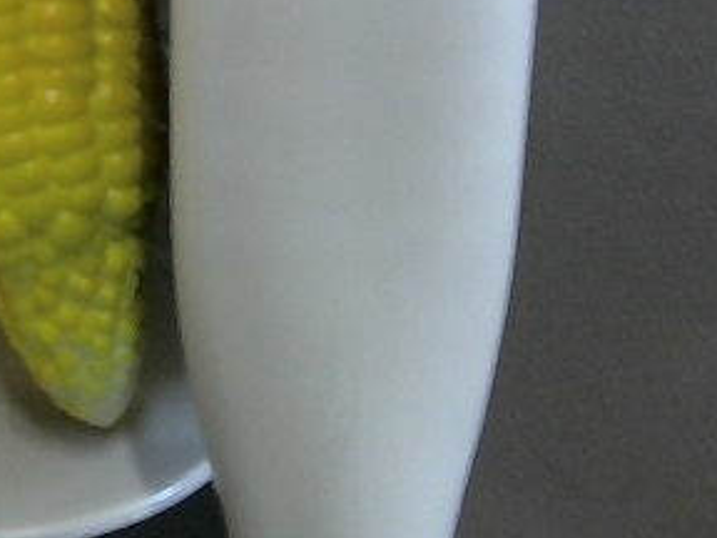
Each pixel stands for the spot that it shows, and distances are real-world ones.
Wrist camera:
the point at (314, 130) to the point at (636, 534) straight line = 0.11m
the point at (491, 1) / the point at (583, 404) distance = 0.10m
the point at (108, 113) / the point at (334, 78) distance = 0.04m
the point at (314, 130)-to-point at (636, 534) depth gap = 0.09m
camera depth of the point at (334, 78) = 0.11m
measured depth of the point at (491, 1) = 0.12m
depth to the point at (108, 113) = 0.14m
